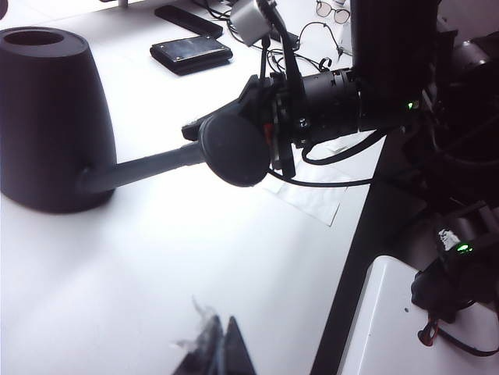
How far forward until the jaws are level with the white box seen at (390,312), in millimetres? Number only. 246
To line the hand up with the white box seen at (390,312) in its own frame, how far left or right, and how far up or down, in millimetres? 172 to the right; 266 down
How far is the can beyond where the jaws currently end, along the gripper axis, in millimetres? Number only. 262
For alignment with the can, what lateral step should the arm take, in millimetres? 191 to the left
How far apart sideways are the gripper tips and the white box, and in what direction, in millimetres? 172 to the right
